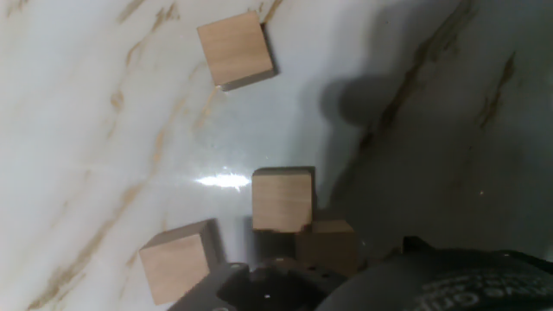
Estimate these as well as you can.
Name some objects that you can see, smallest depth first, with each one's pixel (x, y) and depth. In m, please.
- wooden cube: [237, 54]; 0.189 m
- wooden cube: [174, 261]; 0.192 m
- wooden cube: [282, 200]; 0.195 m

